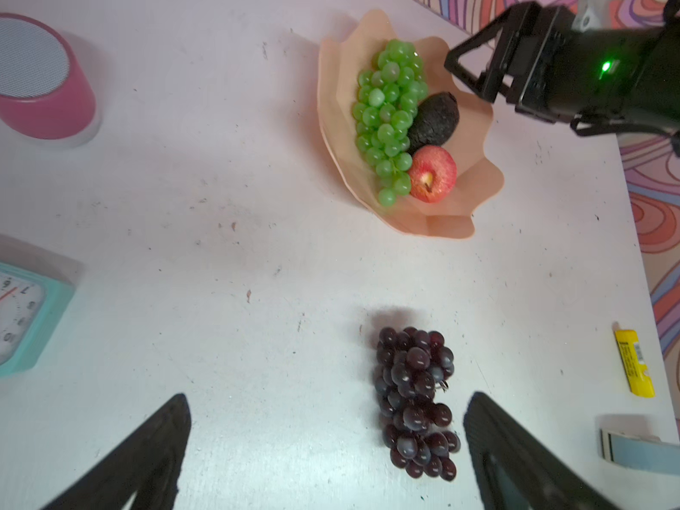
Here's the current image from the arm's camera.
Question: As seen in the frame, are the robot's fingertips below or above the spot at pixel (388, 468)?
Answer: In the frame, the robot's fingertips are above the spot at pixel (388, 468).

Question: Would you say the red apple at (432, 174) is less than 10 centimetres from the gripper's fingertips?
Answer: No.

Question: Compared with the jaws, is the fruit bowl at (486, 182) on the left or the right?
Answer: It's right for the fruit bowl at (486, 182).

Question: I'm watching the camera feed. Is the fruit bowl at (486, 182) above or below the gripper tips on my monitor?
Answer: The fruit bowl at (486, 182) appears above the gripper tips in the photo.

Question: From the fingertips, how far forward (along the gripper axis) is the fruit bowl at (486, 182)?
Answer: Around 287 millimetres forward.

